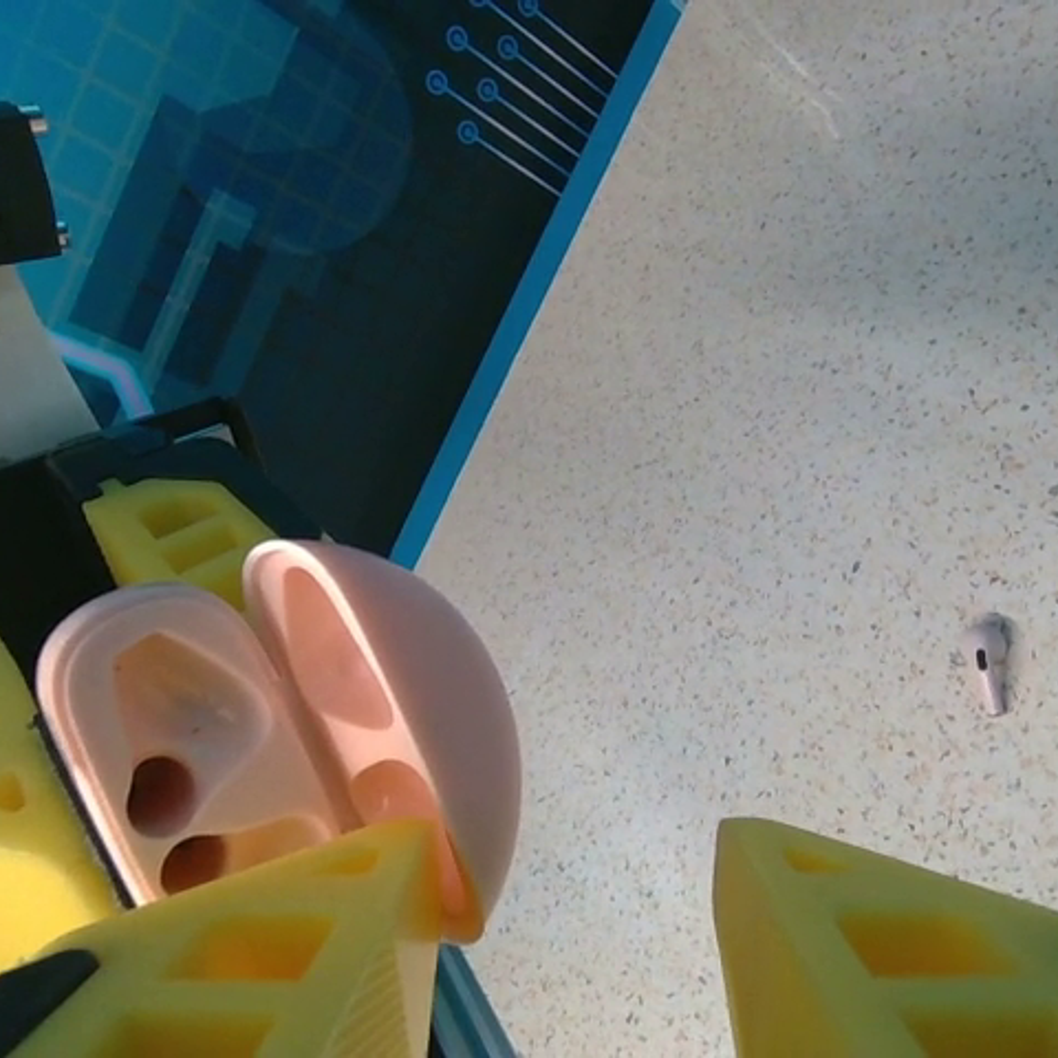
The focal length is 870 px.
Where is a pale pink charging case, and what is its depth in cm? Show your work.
Pixel: (225, 743)
Edges: (41, 700), (518, 756)
Size in the image = √((518 - 41)² + (756 - 700)²) = 480 px
Actual size ≈ 4.9 cm
Depth = focal length · actual size / size in the image = 870 · 4.9 / 480 = 8.9 cm
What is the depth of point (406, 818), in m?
0.088
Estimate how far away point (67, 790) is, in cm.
8.9
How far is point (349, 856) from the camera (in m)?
0.080
